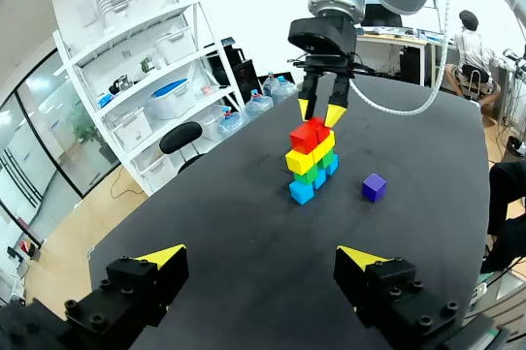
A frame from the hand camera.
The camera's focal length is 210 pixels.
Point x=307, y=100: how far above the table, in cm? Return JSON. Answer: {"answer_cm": 14.9}
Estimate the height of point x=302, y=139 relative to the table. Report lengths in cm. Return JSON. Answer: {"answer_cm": 11.6}
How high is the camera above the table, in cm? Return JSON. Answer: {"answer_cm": 28.4}
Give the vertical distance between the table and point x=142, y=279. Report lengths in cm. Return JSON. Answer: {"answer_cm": 22.9}
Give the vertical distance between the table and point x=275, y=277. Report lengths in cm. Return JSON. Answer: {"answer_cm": 0.0}
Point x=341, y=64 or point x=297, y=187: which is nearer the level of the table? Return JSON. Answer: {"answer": "point x=297, y=187"}
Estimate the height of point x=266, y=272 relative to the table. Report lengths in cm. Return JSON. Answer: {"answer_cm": 0.0}
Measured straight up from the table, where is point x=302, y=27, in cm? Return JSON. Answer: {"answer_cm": 26.9}
